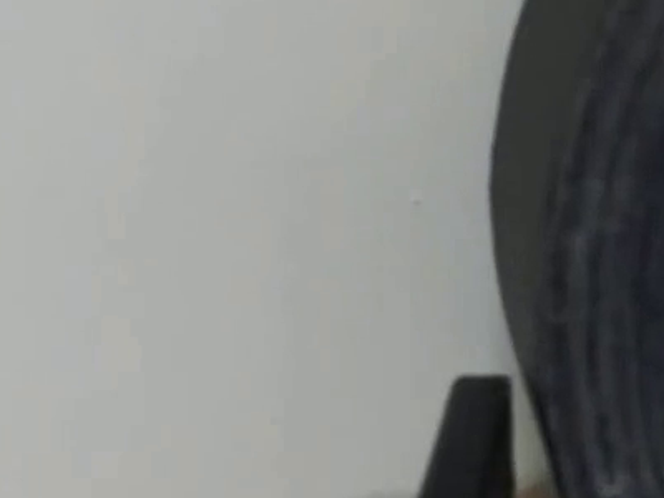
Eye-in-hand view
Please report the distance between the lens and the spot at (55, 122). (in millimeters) 182mm
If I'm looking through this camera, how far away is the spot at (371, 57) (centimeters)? 17.6cm
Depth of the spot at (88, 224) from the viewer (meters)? 0.185m
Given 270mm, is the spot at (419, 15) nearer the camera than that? yes
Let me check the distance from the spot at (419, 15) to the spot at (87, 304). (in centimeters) 6.4cm
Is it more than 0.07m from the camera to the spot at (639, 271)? yes
